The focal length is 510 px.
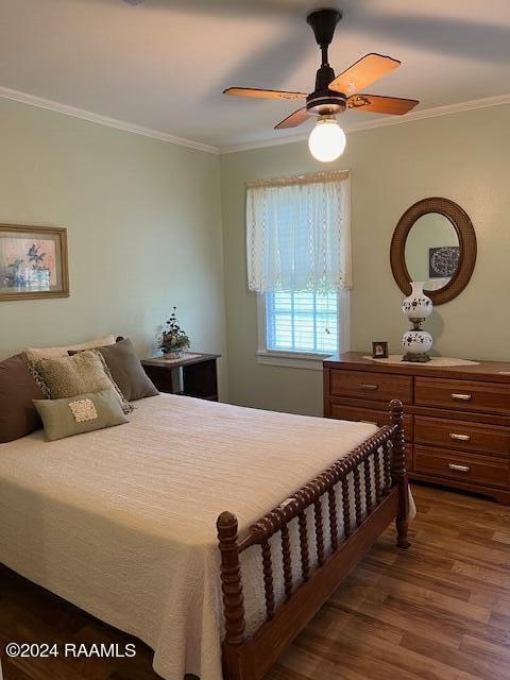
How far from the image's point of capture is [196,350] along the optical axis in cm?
463

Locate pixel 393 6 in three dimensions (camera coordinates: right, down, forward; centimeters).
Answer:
(58, -140, 217)

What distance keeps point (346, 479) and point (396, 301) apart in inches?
80.3

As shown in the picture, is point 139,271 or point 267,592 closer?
point 267,592

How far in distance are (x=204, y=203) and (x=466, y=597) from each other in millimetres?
3616

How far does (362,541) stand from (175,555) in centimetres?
105

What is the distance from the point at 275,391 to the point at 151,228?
5.93 feet

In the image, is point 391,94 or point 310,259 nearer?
point 391,94

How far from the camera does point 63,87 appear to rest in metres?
3.07

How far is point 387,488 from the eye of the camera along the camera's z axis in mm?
2697

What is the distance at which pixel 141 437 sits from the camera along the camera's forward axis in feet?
8.75

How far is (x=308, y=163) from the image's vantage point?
168 inches

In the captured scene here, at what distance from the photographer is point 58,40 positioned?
243 centimetres

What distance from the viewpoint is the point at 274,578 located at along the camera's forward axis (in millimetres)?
1854

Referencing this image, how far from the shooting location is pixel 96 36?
2.39 metres

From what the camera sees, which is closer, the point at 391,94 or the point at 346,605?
the point at 346,605

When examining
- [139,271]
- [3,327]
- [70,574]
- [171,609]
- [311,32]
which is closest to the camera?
[171,609]

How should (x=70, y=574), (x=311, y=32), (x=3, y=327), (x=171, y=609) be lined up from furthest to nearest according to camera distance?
1. (x=3, y=327)
2. (x=311, y=32)
3. (x=70, y=574)
4. (x=171, y=609)

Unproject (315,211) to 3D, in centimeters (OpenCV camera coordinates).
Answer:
(50, -106, 425)

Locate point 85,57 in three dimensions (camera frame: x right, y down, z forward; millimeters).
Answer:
(-868, -1444, 2631)

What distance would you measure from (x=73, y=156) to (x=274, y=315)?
2.11m

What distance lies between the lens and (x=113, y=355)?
330cm

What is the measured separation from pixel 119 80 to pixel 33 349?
167 cm
